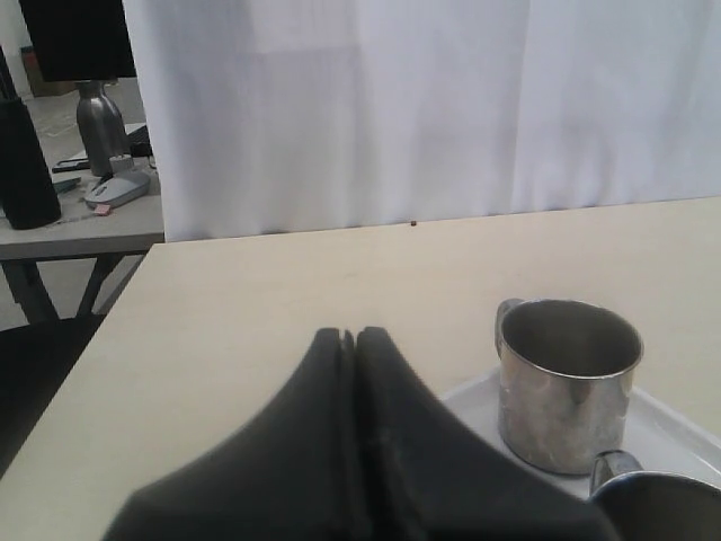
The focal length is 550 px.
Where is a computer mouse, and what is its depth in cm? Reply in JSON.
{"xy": [126, 186], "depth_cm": 95.8}
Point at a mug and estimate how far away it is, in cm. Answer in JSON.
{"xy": [569, 354], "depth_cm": 37.9}
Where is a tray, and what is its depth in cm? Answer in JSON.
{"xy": [665, 440], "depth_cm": 37.2}
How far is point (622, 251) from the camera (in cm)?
60.5
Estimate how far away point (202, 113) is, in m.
0.641
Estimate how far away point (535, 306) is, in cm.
37.6
